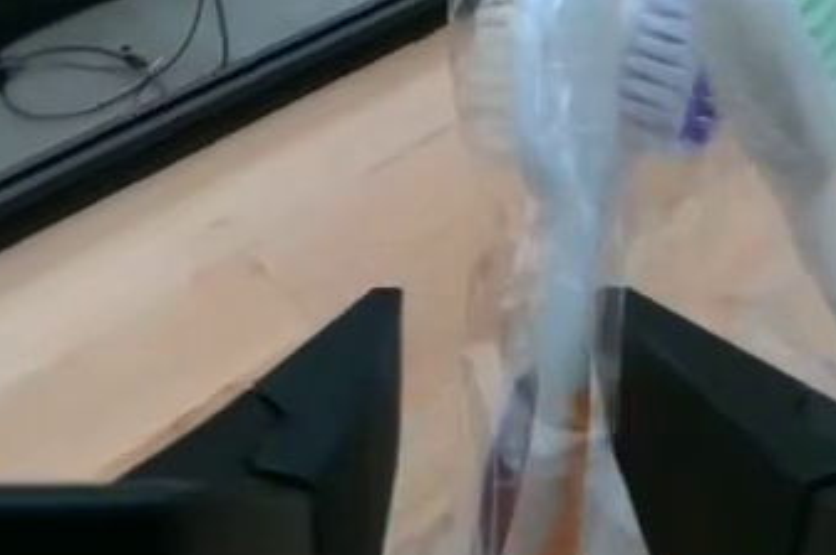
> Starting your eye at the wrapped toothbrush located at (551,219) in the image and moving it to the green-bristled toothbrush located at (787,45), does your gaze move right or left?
right
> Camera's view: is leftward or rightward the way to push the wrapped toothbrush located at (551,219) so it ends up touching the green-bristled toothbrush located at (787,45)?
rightward
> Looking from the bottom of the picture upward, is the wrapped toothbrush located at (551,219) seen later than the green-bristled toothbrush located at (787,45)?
no
